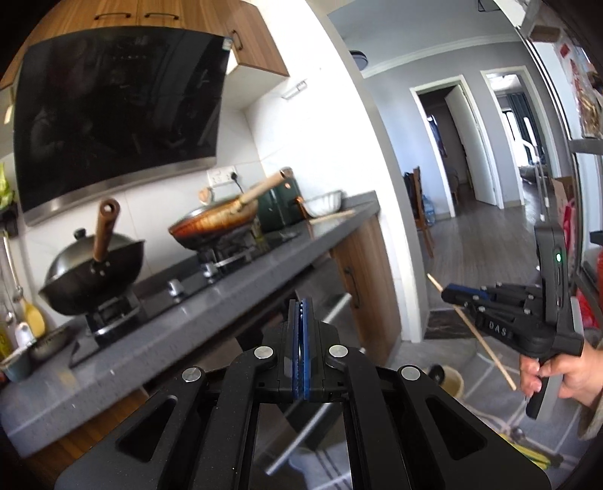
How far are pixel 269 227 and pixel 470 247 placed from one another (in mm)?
1953

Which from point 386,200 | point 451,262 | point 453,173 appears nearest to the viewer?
point 386,200

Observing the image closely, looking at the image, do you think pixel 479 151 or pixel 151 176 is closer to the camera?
pixel 151 176

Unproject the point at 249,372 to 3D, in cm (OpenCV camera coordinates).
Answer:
(-1.7, 4.0, 6.7)

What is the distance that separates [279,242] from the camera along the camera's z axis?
0.68 meters

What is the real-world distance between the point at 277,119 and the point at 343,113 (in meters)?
0.39

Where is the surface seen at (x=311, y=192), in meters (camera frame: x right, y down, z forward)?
(0.049, -0.290, 1.169)

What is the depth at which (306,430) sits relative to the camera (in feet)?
1.46

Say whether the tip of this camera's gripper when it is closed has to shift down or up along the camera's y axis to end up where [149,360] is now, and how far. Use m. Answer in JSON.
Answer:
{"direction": "down", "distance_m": 0.122}

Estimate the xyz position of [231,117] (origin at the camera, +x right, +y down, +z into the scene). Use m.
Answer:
(-0.400, -0.753, 1.131)

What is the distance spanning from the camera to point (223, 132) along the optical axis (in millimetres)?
1084

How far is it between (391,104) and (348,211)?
2.99 metres

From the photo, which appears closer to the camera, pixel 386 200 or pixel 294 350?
pixel 294 350

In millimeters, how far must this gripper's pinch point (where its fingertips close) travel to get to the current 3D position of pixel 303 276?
477

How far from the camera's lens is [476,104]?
208.1cm

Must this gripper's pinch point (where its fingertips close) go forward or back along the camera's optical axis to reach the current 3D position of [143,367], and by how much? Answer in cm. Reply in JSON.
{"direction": "forward", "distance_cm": 10.8}

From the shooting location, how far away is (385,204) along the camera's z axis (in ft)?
3.17

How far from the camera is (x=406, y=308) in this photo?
1077 mm

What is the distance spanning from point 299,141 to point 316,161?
14.6cm

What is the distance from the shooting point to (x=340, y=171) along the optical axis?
1.03m

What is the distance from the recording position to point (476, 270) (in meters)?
1.45

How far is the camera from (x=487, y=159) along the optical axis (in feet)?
7.91

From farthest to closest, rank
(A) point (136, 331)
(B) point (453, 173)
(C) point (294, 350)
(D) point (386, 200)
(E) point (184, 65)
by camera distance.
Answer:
(B) point (453, 173) → (D) point (386, 200) → (E) point (184, 65) → (A) point (136, 331) → (C) point (294, 350)

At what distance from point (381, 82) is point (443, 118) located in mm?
1612

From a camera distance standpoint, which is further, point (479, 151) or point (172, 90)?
point (479, 151)

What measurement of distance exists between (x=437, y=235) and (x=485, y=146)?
1680 millimetres

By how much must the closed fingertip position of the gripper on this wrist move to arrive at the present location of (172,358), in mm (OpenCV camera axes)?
(-190, 125, 145)
